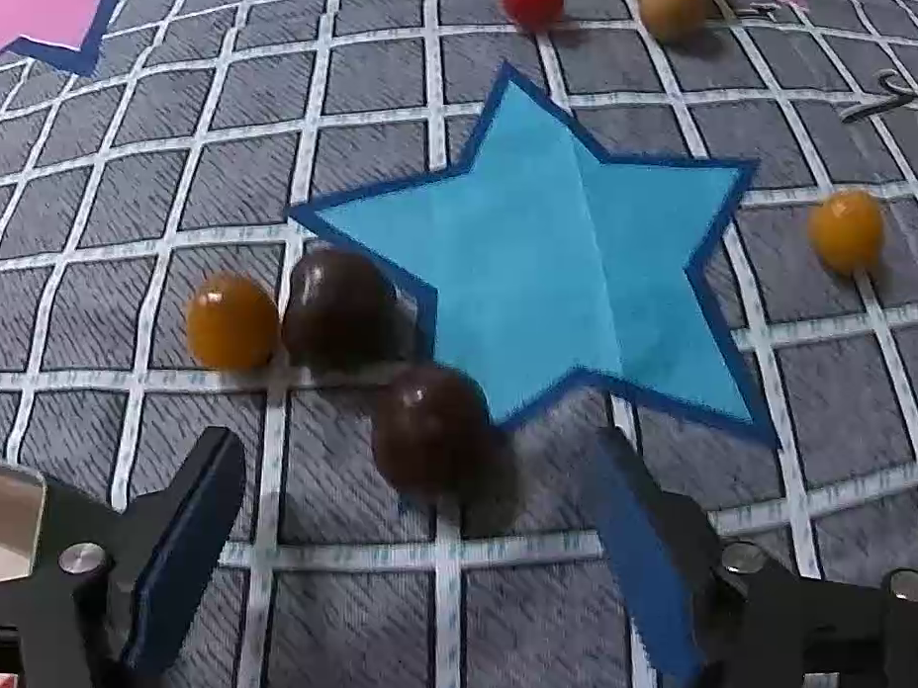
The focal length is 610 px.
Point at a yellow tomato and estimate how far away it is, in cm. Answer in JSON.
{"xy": [232, 320], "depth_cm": 13.4}
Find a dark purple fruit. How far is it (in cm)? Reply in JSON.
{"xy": [434, 430], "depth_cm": 11.1}
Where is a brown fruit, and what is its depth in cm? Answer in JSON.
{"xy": [671, 3], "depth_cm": 18.3}
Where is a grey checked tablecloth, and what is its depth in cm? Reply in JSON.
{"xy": [367, 669], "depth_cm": 10.4}
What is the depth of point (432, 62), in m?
0.200
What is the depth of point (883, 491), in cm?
10.6
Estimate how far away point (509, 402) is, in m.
0.133
